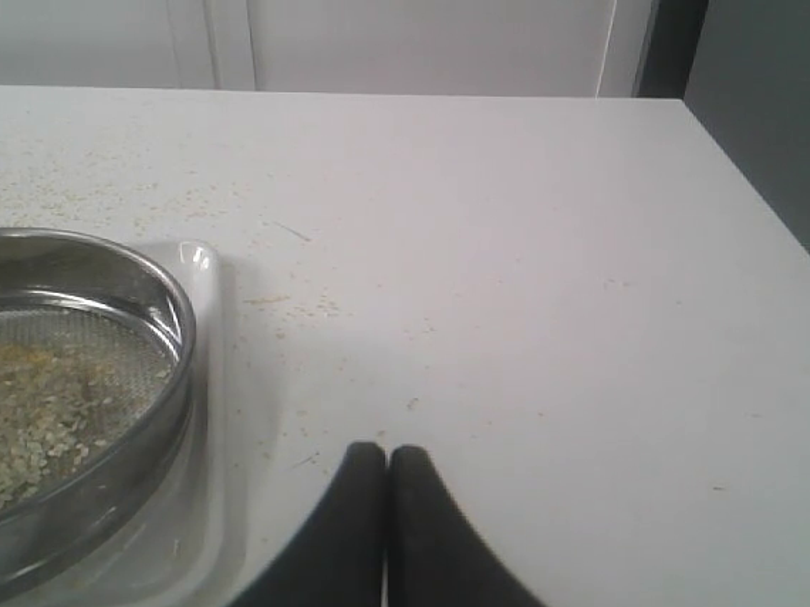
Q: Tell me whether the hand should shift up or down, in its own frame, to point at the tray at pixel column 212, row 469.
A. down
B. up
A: A.
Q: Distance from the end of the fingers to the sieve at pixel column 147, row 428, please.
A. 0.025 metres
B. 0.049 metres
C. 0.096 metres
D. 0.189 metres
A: D.
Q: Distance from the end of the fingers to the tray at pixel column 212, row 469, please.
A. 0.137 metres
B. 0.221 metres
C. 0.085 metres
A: B.
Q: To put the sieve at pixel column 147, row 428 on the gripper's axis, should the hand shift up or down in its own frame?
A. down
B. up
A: A.
